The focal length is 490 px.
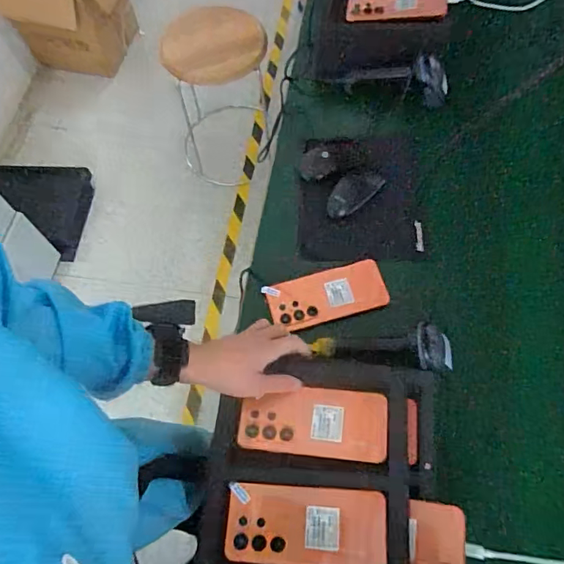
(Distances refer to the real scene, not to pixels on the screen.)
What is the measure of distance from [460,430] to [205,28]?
1211 mm

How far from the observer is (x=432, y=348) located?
603 mm

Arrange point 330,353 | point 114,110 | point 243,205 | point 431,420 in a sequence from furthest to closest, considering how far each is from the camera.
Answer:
point 114,110, point 243,205, point 330,353, point 431,420

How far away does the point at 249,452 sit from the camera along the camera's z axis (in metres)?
0.558

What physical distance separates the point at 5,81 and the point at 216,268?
1099mm

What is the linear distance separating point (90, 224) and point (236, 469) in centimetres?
131.0

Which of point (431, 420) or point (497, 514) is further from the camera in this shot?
point (431, 420)

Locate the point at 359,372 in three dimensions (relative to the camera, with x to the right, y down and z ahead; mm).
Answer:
(98, 115, 617)

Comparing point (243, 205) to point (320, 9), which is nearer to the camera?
point (320, 9)

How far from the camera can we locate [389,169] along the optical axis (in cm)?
77.2

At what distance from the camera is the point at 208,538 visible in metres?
0.522

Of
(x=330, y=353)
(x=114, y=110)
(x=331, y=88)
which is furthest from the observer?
(x=114, y=110)

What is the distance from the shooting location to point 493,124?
769 mm

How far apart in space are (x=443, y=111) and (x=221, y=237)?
897mm

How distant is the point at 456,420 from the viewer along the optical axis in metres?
0.574

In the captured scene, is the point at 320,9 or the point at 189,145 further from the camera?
the point at 189,145

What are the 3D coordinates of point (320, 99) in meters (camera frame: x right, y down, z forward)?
(0.070, -0.327, 0.876)

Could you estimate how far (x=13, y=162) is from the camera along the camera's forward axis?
162.9 centimetres

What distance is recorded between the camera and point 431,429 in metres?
0.572

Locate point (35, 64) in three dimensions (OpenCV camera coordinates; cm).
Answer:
(-89.8, -79.1, 177.9)

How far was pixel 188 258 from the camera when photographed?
1.570m

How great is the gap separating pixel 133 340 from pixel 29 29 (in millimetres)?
1606

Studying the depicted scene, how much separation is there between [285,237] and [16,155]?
129.9 centimetres
